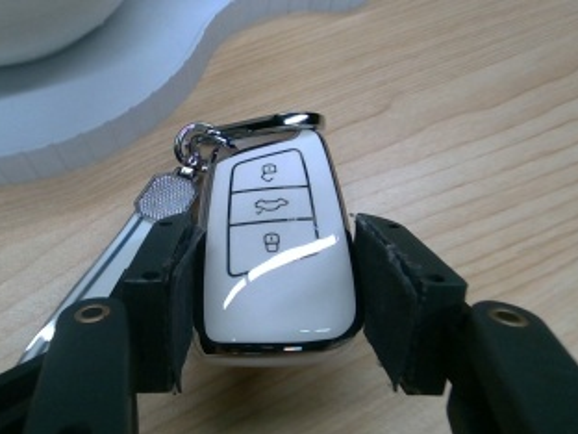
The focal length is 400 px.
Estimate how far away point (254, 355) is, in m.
0.079
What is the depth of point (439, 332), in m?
0.069
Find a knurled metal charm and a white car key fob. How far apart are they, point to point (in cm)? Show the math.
Knurled metal charm: pixel (162, 197), depth ≈ 12.4 cm
White car key fob: pixel (278, 253), depth ≈ 8.5 cm
Offset across the image ≈ 3.5 cm
Depth offset = 12.4 − 8.5 = 3.9 cm
Total distance = √(offset across the image² + depth offset²) = √(3.5² + 3.9²) = 5.2 cm
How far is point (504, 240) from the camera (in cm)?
13.5
